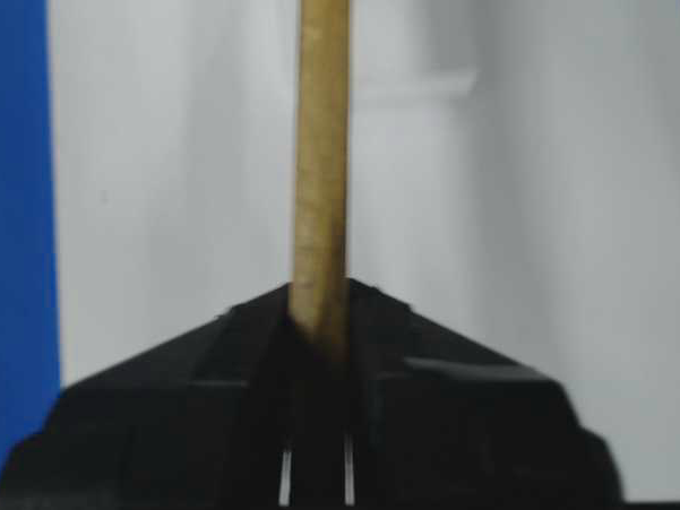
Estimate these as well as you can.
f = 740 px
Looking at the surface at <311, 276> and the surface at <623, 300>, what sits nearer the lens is the surface at <311, 276>.
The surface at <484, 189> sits twenty-five centimetres from the camera.
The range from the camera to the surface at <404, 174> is twenty-six centimetres.
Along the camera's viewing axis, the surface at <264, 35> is twenty-seven centimetres out.
